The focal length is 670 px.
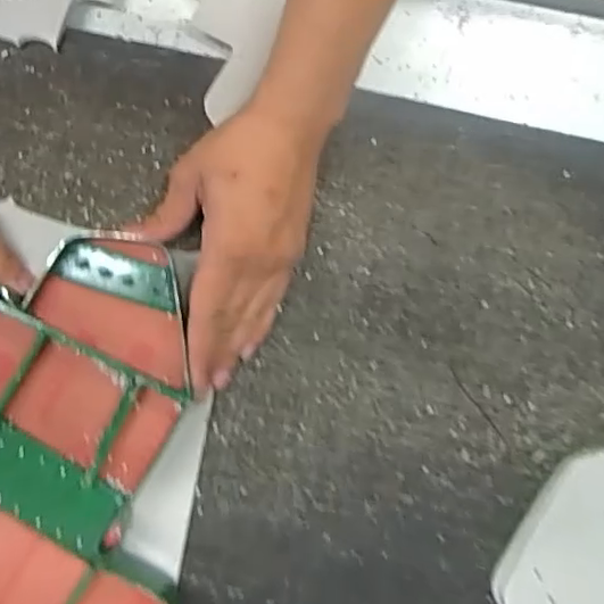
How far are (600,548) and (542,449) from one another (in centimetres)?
5.9

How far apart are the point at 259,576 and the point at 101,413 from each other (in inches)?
5.30

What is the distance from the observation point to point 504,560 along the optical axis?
1.435 feet

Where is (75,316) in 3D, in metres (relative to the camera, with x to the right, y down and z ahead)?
(-0.133, 0.008, 0.385)

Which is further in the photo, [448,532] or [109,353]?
[448,532]

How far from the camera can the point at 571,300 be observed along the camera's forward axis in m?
0.445

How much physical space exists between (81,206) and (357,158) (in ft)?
0.589

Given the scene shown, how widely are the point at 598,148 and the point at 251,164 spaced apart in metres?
0.237

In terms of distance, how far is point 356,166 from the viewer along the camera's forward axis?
43.0 cm

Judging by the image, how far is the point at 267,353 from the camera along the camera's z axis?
42.3 centimetres

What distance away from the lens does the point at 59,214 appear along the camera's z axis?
0.407 metres

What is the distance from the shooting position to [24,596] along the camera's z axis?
0.384 meters

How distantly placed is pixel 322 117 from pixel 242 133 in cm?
4.6

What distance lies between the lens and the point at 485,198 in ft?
1.439

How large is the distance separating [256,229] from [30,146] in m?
0.167

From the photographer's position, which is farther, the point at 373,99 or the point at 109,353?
the point at 373,99

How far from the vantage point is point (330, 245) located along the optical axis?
429 mm

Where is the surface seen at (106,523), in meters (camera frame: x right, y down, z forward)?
(-0.112, 0.122, 0.390)

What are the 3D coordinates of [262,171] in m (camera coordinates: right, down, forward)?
(-0.022, -0.072, 0.361)

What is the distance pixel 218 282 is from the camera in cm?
36.3

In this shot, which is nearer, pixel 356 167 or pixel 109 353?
pixel 109 353
